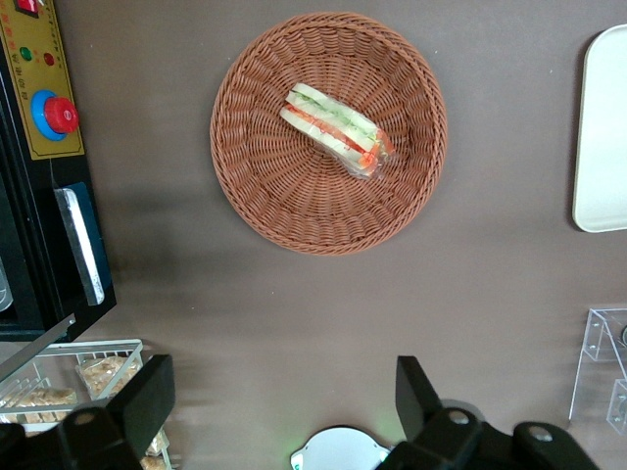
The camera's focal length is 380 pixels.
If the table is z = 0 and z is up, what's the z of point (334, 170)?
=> 1.5 cm
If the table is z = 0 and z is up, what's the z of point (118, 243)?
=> 0.0 cm
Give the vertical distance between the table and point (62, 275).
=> 12.7 cm
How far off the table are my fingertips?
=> 40.4 cm
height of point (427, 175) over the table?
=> 6.0 cm
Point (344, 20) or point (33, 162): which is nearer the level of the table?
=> Point (344, 20)
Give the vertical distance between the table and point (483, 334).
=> 0.0 cm
